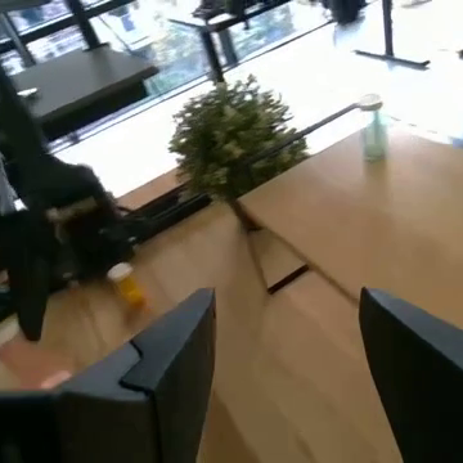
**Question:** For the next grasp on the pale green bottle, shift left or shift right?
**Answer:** right

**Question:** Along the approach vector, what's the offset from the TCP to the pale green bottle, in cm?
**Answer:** 31.5 cm

